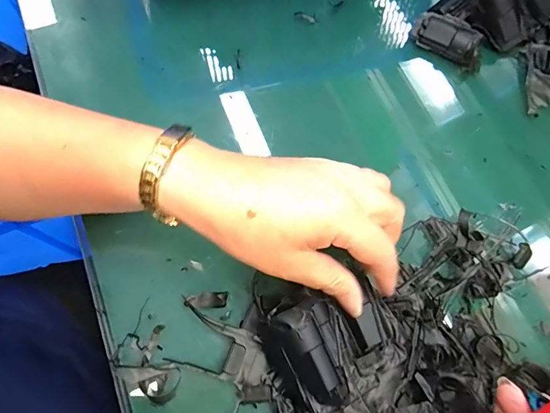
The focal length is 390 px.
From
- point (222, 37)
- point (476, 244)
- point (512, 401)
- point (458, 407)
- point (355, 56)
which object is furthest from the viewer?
point (355, 56)

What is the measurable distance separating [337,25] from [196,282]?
0.347m

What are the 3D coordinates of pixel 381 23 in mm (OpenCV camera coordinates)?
(131, -225, 475)

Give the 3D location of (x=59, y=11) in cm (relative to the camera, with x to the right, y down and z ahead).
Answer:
(-21.4, -19.4, 38.7)

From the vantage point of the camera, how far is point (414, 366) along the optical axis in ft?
0.847

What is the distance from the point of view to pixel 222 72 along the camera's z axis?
1.545 feet

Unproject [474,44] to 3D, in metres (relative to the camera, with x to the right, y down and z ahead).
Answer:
(0.176, -0.143, 0.343)

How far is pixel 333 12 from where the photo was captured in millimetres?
451

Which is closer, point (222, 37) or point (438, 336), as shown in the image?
point (438, 336)

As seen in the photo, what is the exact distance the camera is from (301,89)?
1.768ft

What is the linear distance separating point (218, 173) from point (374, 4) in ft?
1.182

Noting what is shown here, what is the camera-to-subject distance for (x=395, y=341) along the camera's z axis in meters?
0.255

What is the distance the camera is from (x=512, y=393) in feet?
0.610

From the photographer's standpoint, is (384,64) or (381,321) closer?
(381,321)

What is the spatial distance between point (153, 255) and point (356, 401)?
0.188 meters

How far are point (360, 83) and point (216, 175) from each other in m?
0.423

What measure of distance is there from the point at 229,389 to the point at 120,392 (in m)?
0.073

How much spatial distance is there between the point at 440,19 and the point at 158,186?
0.304 m

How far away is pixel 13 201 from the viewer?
240mm

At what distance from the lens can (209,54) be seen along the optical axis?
44.7 centimetres

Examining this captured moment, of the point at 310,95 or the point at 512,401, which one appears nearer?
the point at 512,401

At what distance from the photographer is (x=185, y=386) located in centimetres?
26.5

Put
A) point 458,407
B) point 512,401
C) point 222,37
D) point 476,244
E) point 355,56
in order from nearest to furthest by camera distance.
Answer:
point 512,401 → point 458,407 → point 476,244 → point 222,37 → point 355,56
